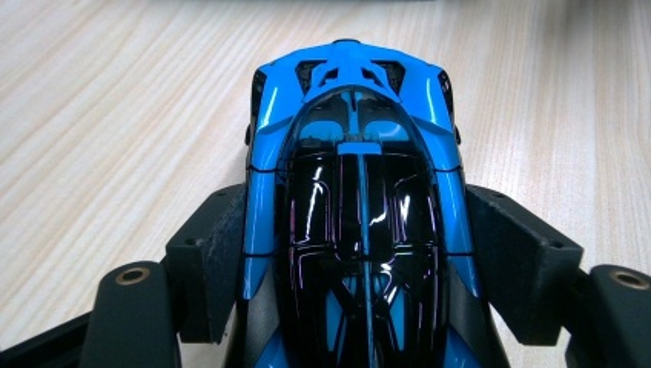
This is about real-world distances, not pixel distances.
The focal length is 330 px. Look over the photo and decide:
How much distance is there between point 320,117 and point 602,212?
13.7 centimetres

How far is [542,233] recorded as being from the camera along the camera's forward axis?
6.6cm

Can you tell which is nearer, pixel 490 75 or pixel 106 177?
pixel 106 177

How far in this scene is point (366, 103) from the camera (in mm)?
95

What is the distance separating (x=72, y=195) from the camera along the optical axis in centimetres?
15.1

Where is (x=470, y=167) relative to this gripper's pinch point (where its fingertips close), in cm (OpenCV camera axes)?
(5.8, -1.5, 4.2)

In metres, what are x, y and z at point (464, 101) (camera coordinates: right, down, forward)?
(0.073, -0.043, 0.175)

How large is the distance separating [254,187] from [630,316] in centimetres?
7.6

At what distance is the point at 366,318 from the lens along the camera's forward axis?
0.220 ft

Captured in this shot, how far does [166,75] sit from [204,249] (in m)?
0.156

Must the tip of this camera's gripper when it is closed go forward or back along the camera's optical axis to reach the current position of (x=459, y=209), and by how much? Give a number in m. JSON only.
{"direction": "back", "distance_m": 0.030}

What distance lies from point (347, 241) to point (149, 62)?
0.180 m

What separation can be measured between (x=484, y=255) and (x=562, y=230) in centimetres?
8.7

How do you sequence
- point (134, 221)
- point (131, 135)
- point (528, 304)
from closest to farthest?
point (528, 304), point (134, 221), point (131, 135)

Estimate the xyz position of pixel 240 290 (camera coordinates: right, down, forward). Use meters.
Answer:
(-0.019, 0.024, 0.076)

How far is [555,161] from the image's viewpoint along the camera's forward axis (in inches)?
6.18

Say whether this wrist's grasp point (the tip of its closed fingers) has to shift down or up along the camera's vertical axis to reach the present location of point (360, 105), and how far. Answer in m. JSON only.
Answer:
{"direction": "up", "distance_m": 0.030}

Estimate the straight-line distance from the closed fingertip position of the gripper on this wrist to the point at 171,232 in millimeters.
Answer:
82

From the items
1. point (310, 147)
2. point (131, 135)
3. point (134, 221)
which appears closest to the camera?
point (310, 147)

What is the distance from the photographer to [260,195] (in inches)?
3.34

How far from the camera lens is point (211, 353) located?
10.5 cm

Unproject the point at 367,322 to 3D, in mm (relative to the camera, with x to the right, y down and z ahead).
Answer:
(8, 28, 67)

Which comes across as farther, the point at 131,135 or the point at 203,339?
the point at 131,135

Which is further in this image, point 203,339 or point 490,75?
point 490,75

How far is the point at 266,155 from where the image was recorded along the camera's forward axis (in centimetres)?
8.8

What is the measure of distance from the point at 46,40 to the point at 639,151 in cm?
33.0

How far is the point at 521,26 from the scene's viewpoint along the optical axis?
20.2 centimetres
